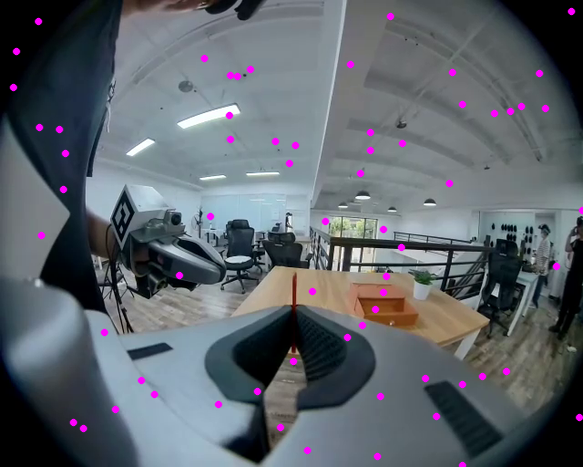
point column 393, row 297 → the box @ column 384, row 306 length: 0.06 metres
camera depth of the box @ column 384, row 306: 0.54 metres
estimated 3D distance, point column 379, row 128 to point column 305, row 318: 4.46 metres
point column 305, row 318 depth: 0.09 metres
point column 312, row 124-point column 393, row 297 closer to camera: point column 393, row 297
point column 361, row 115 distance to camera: 2.43 metres
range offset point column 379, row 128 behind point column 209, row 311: 1.16 metres
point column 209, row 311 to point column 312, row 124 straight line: 4.59 metres
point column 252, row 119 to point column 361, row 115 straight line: 2.70 metres
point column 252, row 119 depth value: 2.85 metres
